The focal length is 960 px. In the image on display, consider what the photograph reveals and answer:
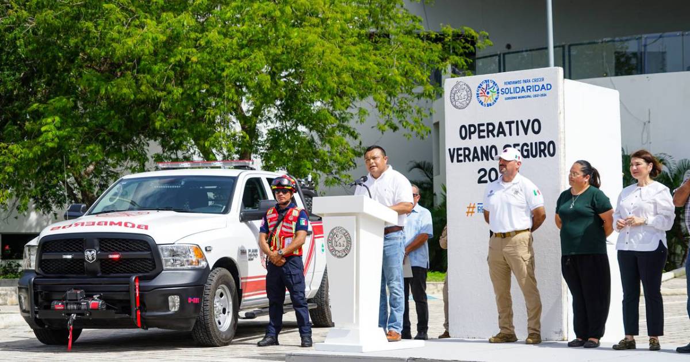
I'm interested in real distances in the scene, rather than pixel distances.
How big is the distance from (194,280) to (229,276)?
0.62 meters

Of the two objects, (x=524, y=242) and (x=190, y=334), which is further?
(x=190, y=334)

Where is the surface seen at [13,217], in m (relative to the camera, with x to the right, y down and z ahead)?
(-10.83, 1.19, 31.50)

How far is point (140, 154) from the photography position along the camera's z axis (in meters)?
22.8

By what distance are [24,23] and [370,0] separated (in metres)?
9.15

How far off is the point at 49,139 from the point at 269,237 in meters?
11.7

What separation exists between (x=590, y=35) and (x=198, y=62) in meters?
18.1

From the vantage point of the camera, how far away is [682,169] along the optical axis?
24828 mm

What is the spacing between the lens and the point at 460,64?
2725cm

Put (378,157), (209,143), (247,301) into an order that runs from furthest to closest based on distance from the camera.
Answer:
(209,143) → (247,301) → (378,157)

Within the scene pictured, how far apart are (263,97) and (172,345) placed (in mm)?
10267

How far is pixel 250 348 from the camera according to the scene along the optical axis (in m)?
10.9

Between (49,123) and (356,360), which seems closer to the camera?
(356,360)

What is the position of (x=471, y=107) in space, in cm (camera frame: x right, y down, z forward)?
(141, -82, 1070)

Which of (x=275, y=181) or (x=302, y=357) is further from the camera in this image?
(x=275, y=181)

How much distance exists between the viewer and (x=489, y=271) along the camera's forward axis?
10484 mm

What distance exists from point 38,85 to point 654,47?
52.4 feet

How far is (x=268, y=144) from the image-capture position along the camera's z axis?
22.9m

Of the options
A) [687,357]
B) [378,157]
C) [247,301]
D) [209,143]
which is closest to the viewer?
[687,357]

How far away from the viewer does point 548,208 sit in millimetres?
10125

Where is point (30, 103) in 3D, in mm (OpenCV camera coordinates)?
(-7780, -1911, 23828)

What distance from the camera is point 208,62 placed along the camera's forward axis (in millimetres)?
20469

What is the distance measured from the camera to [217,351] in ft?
34.2
